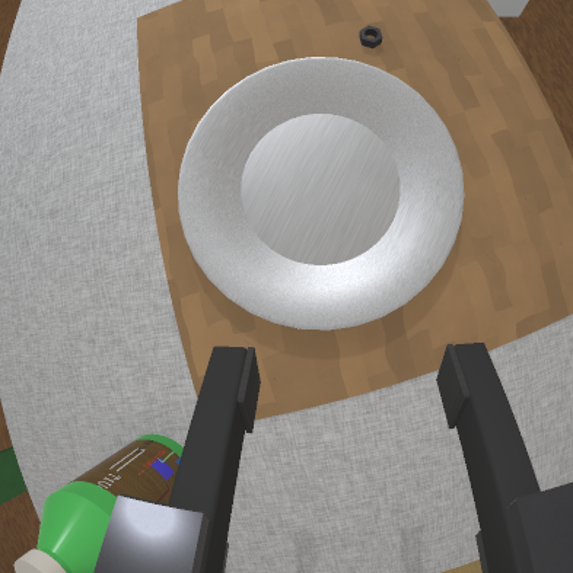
Prompt: How far is it from the fingertips to the bottle at 91,511?
Response: 17 cm from the fingertips.

Prompt: If we only count the gripper's forward direction, how far is the plate at 321,193 from the fingertips?
Response: 18 cm along the approach axis.

Prompt: Under 75 cm from my fingertips to the nut at 371,32? Yes or no?
Response: Yes

Prompt: How close are the fingertips to the surface at 411,400, distance-wise?
Response: 17 cm.

Prompt: Checking alignment with the plate at 321,193: does the arm go left or right?
Response: Hmm, left.

Prompt: In which lateral direction, left or right, does the surface at 452,286 sit relative to the gripper?
Response: I'd say right.

